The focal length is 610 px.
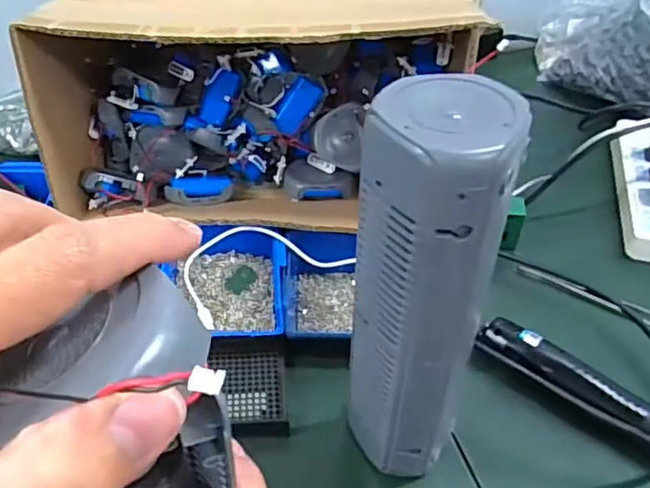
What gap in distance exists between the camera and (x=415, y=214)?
32.1 cm

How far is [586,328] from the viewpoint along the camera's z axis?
63.7 centimetres

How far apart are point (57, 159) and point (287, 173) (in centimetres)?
25.6

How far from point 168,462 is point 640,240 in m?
0.62

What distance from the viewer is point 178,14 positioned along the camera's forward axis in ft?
1.96

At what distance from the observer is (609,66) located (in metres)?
0.89

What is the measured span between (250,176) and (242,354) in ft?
0.83

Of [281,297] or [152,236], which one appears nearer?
[152,236]

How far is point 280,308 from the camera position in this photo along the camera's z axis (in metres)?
0.56

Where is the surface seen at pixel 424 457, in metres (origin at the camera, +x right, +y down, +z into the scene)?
(0.073, 0.162, 0.481)

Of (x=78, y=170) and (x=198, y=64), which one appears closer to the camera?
(x=78, y=170)

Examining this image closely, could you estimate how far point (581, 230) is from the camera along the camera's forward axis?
76.0 cm

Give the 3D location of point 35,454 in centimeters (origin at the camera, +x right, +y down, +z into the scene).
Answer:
(-6.1, 4.5, 12.3)

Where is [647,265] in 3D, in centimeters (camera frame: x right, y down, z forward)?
(34.5, 2.2, 71.2)

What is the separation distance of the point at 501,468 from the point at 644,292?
29.7cm

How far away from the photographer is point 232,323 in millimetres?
584

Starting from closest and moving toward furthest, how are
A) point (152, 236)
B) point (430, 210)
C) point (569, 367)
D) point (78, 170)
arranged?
1. point (152, 236)
2. point (430, 210)
3. point (569, 367)
4. point (78, 170)

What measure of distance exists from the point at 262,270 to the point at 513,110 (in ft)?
1.18

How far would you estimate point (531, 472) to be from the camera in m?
0.51

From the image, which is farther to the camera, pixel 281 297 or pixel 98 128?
pixel 98 128

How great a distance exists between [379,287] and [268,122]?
0.37 metres

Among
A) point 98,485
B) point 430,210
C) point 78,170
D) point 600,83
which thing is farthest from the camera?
point 600,83

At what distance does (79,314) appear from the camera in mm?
169
